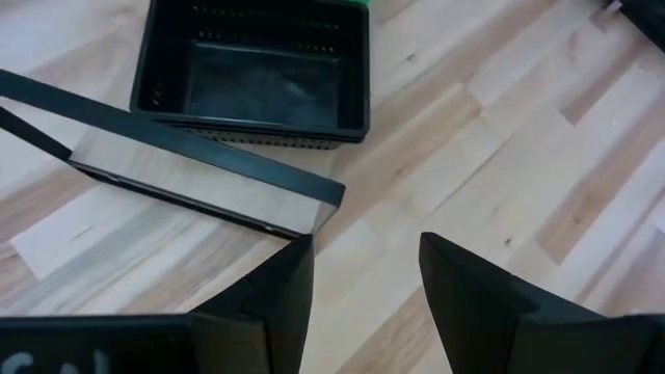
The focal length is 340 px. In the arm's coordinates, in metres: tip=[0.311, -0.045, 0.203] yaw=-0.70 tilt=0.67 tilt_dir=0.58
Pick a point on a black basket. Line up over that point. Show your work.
Black basket: pixel (253, 73)
Where the gripper would land: (298, 275)
Gap right in the picture ≈ -0.051 m
Gap up in the picture ≈ 0.169 m
Picture right, in the arm's axes = (cos(yaw), sin(yaw)) = (cos(-0.70), sin(-0.70)) = (0.765, -0.644)
Picture up, in the arm's axes = (-sin(yaw), cos(yaw)) = (0.644, 0.765)
Move = gap right * picture right + gap up * picture up = -0.051 * (0.765, -0.644) + 0.169 * (0.644, 0.765) = (0.070, 0.162) m
Goal = tip + move = (0.311, -0.045) + (0.070, 0.162) = (0.381, 0.117) m
Length of the move = sqrt(0.070^2 + 0.162^2) = 0.176 m
Lined up to begin with (within 0.02 m)? 0.176 >= 0.02, so no
